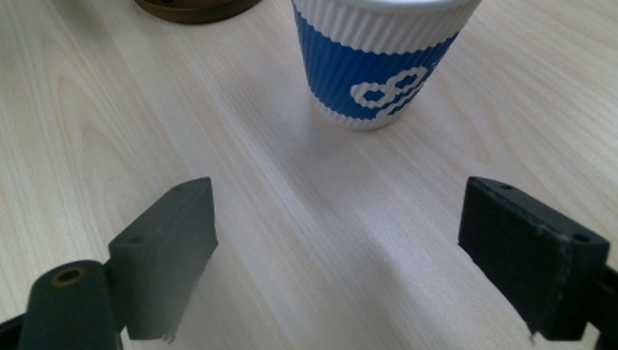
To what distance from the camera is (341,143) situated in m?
0.17

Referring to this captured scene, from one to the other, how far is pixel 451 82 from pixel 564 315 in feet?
0.48

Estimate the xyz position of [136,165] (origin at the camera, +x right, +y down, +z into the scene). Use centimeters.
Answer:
(-9.2, -0.5, 16.9)

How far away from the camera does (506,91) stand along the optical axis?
0.589 ft

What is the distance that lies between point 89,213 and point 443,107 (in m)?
0.20

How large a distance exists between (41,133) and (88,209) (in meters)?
0.06

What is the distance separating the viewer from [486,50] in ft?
0.62

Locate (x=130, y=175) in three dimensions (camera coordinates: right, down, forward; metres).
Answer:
(-0.094, 0.001, 0.167)

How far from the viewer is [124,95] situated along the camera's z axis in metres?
0.19

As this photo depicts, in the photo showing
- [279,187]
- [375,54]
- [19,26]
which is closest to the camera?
[375,54]

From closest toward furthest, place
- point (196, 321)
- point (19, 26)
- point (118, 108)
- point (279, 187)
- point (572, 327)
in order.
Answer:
point (572, 327), point (196, 321), point (279, 187), point (118, 108), point (19, 26)

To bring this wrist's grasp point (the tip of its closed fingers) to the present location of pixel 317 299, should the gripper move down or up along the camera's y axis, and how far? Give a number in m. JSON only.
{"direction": "down", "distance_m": 0.050}

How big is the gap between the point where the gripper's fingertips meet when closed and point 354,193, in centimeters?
5.0

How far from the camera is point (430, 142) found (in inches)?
6.68

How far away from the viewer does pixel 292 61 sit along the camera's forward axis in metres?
0.19

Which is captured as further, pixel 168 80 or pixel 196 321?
pixel 168 80

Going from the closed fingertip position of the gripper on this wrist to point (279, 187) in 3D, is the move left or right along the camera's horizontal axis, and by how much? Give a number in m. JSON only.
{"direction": "left", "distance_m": 0.024}

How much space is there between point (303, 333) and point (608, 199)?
162mm

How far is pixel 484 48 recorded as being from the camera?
19.1 cm

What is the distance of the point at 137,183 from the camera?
165 millimetres

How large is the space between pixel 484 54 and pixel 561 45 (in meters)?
0.05

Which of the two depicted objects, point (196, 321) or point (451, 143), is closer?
point (196, 321)

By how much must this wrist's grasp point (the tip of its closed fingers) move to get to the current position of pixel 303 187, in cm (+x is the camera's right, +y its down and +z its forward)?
(-1.1, 0.0, 5.0)

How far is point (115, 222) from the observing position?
0.518ft

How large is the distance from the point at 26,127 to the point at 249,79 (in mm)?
130

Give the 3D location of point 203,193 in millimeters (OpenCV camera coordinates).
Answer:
(-30, 5, 89)

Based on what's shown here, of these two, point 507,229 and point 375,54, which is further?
point 375,54
